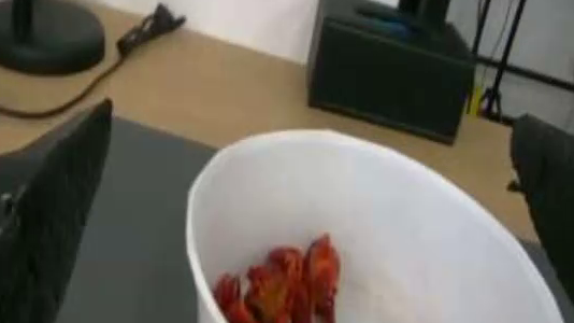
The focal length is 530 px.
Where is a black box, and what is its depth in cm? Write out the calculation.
Location: (378, 68)
Opposite edges: (311, 44), (471, 88)
Size in pixels = sqrt((471 - 311)^2 + (88 - 44)^2) = 166 px
Physical size ≈ 20.7 cm
Depth = focal length * physical size / size in pixels = 530 * 20.7 / 166 = 66.1 cm
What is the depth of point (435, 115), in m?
0.678
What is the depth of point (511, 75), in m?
2.947
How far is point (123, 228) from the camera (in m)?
0.437
